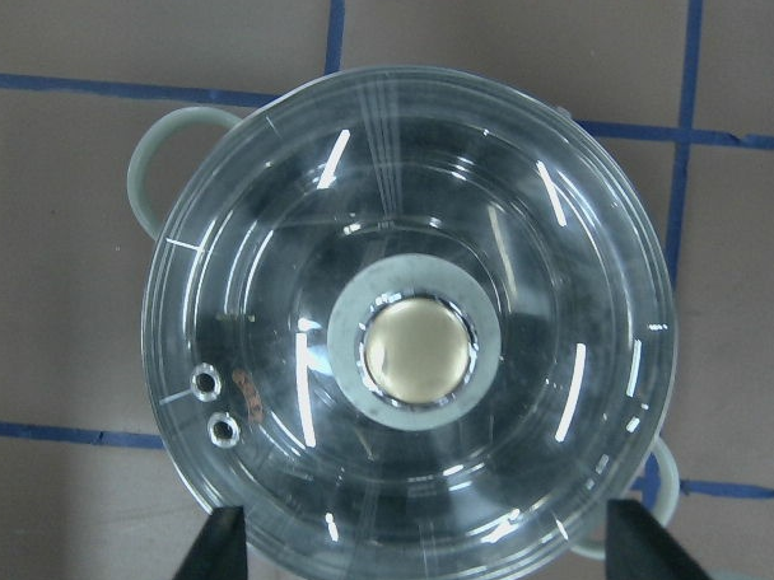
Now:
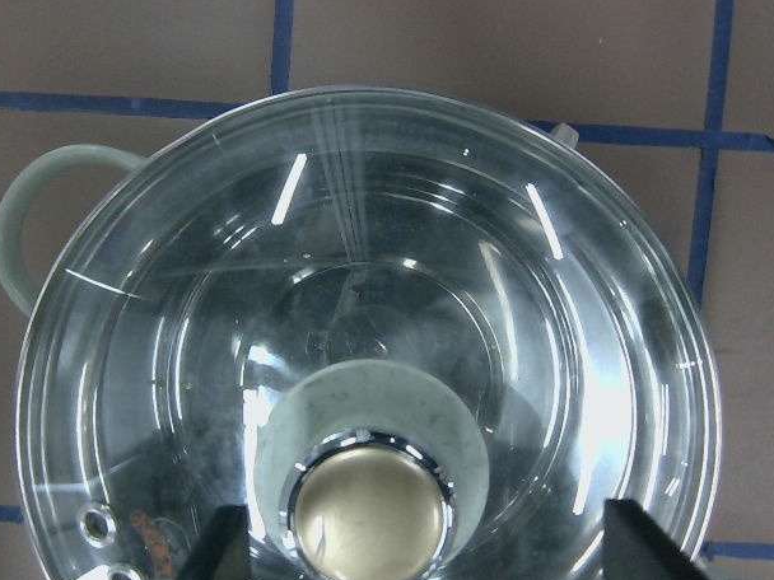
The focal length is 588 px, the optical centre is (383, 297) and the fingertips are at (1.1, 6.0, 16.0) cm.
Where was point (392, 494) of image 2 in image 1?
[433, 330]
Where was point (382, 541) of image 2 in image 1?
[426, 364]
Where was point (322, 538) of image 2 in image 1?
[384, 361]
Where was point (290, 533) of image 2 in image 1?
[361, 363]
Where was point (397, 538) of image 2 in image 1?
[437, 362]
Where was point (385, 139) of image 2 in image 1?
[420, 108]
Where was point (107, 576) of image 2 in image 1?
[211, 424]
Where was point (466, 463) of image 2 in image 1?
[484, 330]
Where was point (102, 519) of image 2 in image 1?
[210, 378]
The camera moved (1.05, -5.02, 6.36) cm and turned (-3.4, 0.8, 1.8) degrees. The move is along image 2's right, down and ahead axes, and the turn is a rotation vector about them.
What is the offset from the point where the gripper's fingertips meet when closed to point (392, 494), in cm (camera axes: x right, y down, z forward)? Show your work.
In image 1: (433, 330)
Lens distortion: small
With the camera's turn undone = (433, 330) rotated by (3.4, -0.8, -1.8) degrees = (425, 294)
Parallax in y = 294 - 494 = -200 px
Pixels from centre = 294 - 297 = -3 px
Depth = (focal length * move down - pixels from centre * move ahead) / parallax = (588 * (-5.02) - (-3) * 6.36) / (-200) = (-2951.76 - (-19.08)) / (-200) = -2932.68 / (-200) = 14.7 cm
Right of the camera = (x - centre x) * depth / focal length = (392 - 383) * 14.7 / 588 = 0.2 cm
Down from the camera = (y - centre y) * depth / focal length = (494 - 297) * 14.7 / 588 = 4.9 cm
Offset = (right, down, depth) - fingertips = (0.2, 4.9, 14.7) - (1.1, 6.0, 16.0) = (-0.9, -1.1, -1.3) cm
Between the fingers? maybe
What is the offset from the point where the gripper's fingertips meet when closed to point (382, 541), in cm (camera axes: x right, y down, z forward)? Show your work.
In image 1: (426, 364)
Lens distortion: small
With the camera's turn undone = (426, 364) rotated by (3.4, -0.8, -1.8) degrees = (419, 328)
Parallax in y = 328 - 541 = -213 px
Pixels from centre = 328 - 297 = 31 px
Depth = (focal length * move down - pixels from centre * move ahead) / parallax = (588 * (-5.02) - 31 * 6.36) / (-213) = (-2951.76 - 197.16) / (-213) = -3148.92 / (-213) = 14.8 cm
Right of the camera = (x - centre x) * depth / focal length = (382 - 383) * 14.8 / 588 = 0.0 cm
Down from the camera = (y - centre y) * depth / focal length = (541 - 297) * 14.8 / 588 = 6.1 cm
Offset = (right, down, depth) - fingertips = (0.0, 6.1, 14.8) - (1.1, 6.0, 16.0) = (-1.1, 0.1, -1.2) cm
Between the fingers? yes
